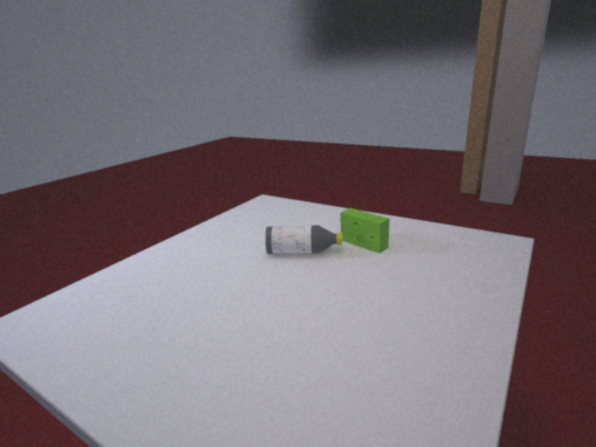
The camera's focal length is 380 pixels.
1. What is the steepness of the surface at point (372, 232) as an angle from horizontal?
About 90 deg.
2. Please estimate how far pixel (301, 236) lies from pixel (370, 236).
About 16.4 cm.
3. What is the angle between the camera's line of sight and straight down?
About 67 deg.
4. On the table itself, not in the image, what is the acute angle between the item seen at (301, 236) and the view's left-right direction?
About 4 deg.
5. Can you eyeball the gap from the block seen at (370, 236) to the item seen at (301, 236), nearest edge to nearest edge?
About 3.4 cm.
